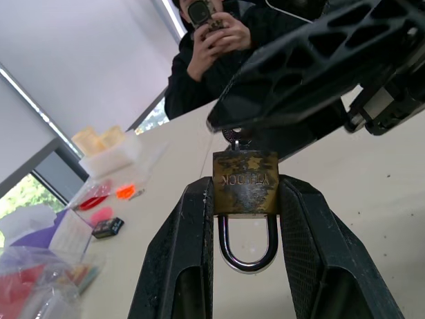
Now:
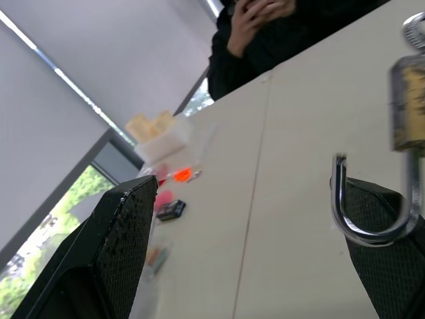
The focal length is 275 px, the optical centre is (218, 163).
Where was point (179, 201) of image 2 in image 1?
[117, 219]
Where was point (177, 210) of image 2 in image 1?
[114, 227]
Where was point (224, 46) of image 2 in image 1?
[185, 68]
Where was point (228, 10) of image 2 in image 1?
[190, 35]
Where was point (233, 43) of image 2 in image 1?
[192, 67]
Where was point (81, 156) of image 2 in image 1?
[20, 164]
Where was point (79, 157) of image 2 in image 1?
[19, 164]
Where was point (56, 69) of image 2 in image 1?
[1, 70]
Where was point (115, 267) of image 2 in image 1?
on the gripper
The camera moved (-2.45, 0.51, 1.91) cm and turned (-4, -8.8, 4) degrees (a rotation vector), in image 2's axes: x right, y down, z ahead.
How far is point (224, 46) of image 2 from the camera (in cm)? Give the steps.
Match in image 1: (185, 68)
Lens distortion: small
With the camera's turn undone = (185, 68) rotated by (4, 8.8, -4) degrees = (220, 48)
Shift in x = 220 - 224 = -4 px, too small to triangulate
Depth: about 90.5 cm
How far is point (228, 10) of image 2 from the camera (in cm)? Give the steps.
Match in image 1: (190, 35)
Lens distortion: small
With the camera's turn undone = (190, 35) rotated by (4, 8.8, -4) degrees = (222, 13)
Shift in x = 222 - 228 = -6 px, too small to triangulate
Depth: about 88.5 cm
